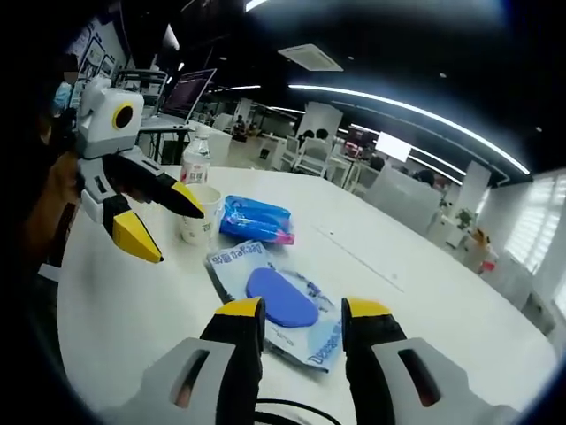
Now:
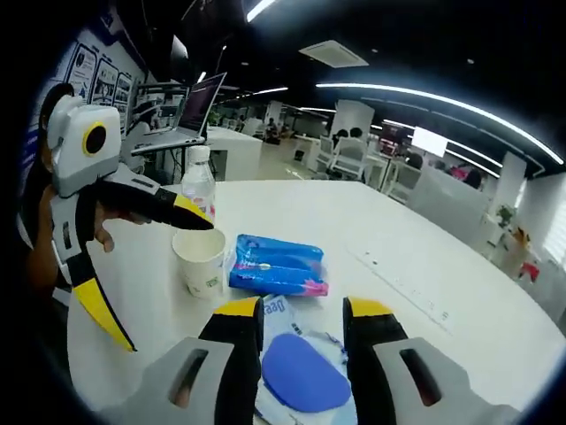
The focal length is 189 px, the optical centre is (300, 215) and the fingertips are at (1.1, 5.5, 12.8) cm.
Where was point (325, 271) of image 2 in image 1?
[292, 226]
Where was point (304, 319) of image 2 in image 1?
[278, 261]
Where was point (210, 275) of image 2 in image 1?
[206, 220]
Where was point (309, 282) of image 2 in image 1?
[279, 231]
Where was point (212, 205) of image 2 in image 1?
[206, 173]
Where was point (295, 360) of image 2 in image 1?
[273, 286]
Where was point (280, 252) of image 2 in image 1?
[258, 211]
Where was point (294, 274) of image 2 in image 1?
[269, 227]
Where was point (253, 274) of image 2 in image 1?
[238, 222]
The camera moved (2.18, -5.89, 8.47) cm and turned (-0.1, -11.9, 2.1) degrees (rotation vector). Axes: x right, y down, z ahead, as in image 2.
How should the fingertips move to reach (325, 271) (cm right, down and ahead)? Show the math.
Same point in image 1: (292, 226)
Lens distortion: small
Without the rotation = (292, 226) rotated by (0.1, 11.9, -2.1) degrees = (332, 225)
Shift in y = 225 − 271 = -46 px
Pixels from centre = 225 − 215 = 10 px
Depth = (focal length × move down − pixels from centre × move ahead) / shift = (189 × (-5.89) − 10 × 8.47) / (-46) = (-1113.21 − 84.7) / (-46) = -1197.91 / (-46) = 26.0 cm
Right of the camera ≈ 3.5 cm
Down from the camera ≈ 8.0 cm
Offset = (right, down, depth) − fingertips = (3.5, 8.0, 26.0) − (1.1, 5.5, 12.8) = (2.4, 2.5, 13.2) cm
Between the fingers? no
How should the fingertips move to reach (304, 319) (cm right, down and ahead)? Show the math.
Same point in image 1: (278, 261)
Lens distortion: too large to triangulate
Depth ≈ 22.0 cm
Right of the camera ≈ 0.5 cm
Down from the camera ≈ 13.5 cm
Offset = (right, down, depth) − fingertips = (0.5, 13.5, 22.0) − (1.1, 5.5, 12.8) = (-0.6, 8.0, 9.2) cm
Between the fingers? no
